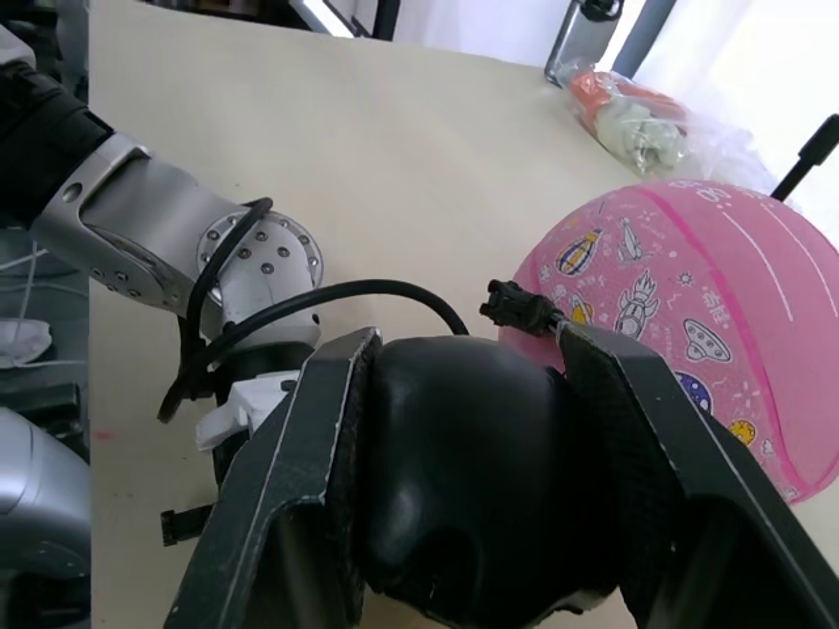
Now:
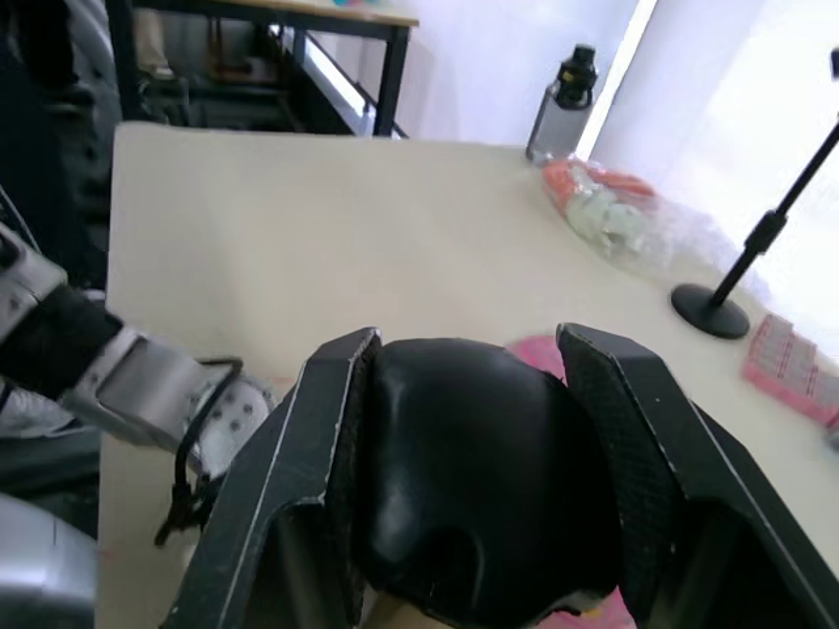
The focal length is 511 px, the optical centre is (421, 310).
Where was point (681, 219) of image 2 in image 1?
[719, 137]
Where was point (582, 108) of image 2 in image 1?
[612, 18]
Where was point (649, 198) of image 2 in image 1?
[684, 116]
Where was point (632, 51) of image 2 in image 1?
out of view
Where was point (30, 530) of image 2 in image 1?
[2, 435]
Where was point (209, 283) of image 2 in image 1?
[210, 163]
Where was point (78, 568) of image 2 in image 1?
[59, 482]
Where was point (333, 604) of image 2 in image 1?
on the gripper
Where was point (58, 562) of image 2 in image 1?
[36, 474]
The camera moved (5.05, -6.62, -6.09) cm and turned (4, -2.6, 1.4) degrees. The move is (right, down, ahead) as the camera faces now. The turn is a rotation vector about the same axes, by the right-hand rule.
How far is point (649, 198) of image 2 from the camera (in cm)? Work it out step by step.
Same point in image 1: (684, 116)
Lens distortion: small
With the camera's turn undone = (684, 116) rotated by (-4, 2.6, -1.4) degrees = (703, 145)
Parallax in x = 703 - 649 = 54 px
Pixels from centre = 703 - 421 = 282 px
Depth = (focal length · move right - pixels from centre · move ahead) / parallax = (511 · 5.05 - 282 · (-6.09)) / 54 = (2580.55 - (-1717.38)) / 54 = 4297.93 / 54 = 79.6 cm
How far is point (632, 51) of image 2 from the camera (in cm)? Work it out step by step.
Same point in image 1: out of view, so can't triangulate
Depth ≈ 102.7 cm
